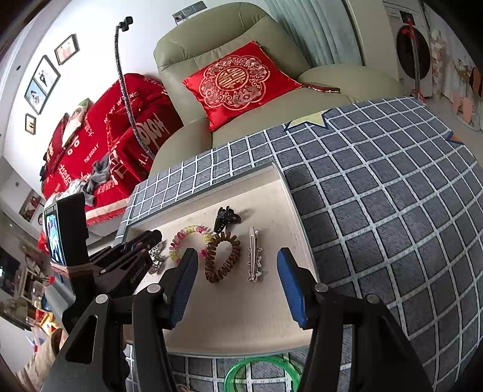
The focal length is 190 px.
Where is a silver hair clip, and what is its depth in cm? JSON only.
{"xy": [254, 259], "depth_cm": 19.5}
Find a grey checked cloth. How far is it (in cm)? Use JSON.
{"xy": [392, 211], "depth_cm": 15.4}
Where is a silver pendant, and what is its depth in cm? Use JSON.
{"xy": [158, 254], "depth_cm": 26.3}
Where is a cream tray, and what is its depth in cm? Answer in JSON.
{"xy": [241, 316], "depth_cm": 16.8}
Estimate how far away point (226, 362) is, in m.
0.143
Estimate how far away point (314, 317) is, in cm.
6.2
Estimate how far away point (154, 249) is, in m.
0.272
